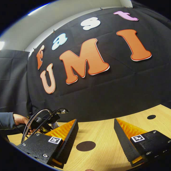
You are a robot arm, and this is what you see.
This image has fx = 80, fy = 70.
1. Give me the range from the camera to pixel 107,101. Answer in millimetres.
483
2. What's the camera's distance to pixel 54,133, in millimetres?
85
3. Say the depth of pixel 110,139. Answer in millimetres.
242
